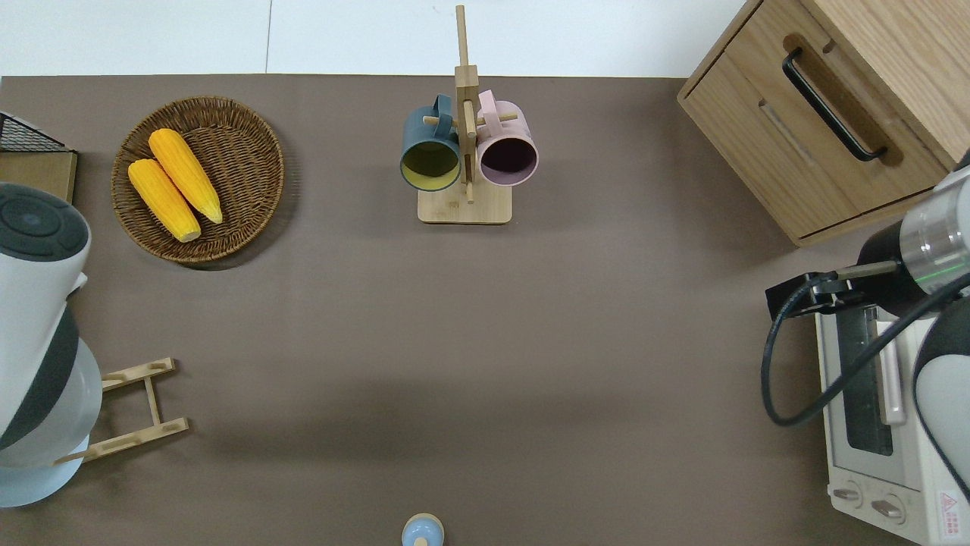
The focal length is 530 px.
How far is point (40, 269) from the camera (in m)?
0.34
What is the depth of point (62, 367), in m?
0.36
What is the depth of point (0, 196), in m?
0.34
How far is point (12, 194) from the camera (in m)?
0.35
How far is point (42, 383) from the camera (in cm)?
34.6
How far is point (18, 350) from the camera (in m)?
0.34
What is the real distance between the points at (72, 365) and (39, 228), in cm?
9.9
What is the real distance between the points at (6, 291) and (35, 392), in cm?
6.8
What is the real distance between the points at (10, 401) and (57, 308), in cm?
6.7
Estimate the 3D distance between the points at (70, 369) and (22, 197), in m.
0.12
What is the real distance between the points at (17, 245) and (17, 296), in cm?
3.3
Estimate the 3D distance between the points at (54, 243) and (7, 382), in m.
0.09
